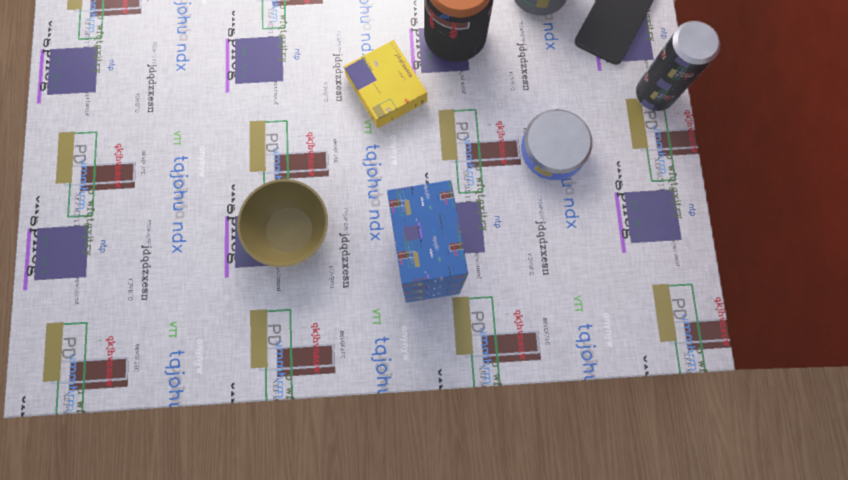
Can you estimate how far point 742,201 is from the bowl at pixel 282,223? Tell me briefly. -> Around 959 mm, point to point.
depth of the bowl at pixel 282,223
Tell me briefly. -> Close to 787 mm.
i need the depth for the can at pixel 678,65
Tell me briefly. -> Somewhere near 712 mm.
How much distance separates the camera from point 742,201? Tell me briefly. -> 1277 mm or so.
Is the box at pixel 385,83 more distant from the camera than 400 mm? Reply YES or NO. -> YES
Find the real distance, not the image one, between point 155,246 and the box at pixel 385,83. Answer in a sentence. -> It comes to 353 mm.
